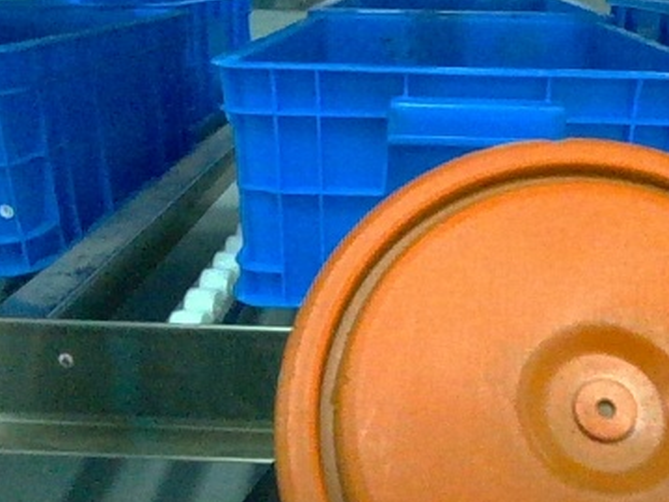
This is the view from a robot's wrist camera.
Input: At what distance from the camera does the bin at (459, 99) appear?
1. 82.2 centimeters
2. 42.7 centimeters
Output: 2.
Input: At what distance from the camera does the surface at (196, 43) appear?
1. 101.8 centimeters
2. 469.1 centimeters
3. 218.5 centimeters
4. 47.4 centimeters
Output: 1.
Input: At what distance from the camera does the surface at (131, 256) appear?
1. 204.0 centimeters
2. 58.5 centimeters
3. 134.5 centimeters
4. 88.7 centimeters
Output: 2.
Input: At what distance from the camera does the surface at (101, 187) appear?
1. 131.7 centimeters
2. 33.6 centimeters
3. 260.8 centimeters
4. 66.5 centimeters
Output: 4.
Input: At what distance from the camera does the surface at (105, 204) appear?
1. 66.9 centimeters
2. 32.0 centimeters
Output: 1.
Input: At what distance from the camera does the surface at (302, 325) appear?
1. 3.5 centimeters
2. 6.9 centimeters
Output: 2.
